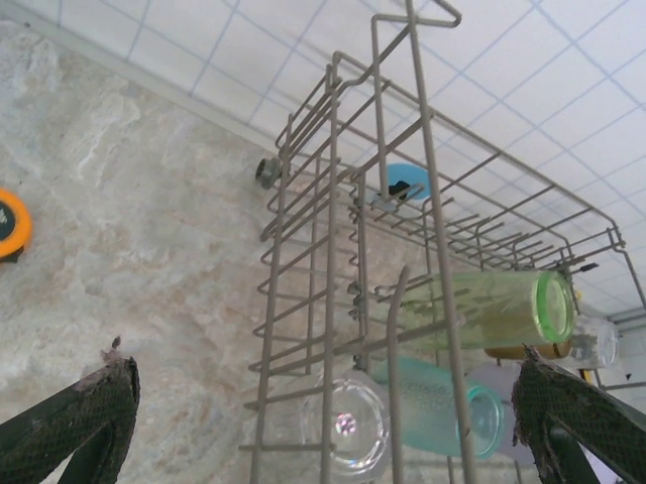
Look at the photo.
- How far does the hand have to reach forward to get level with the tape measure at column 16, row 231? (in centimetres)
- 18.5 cm
- How far does the camera sit from the rack wheel at column 270, row 166? (in centimetres)
- 42.1 cm
- Find the left/right offset of the tape measure at column 16, row 231 relative to the tips of the gripper. (in centimetres)
- left by 22.3 cm
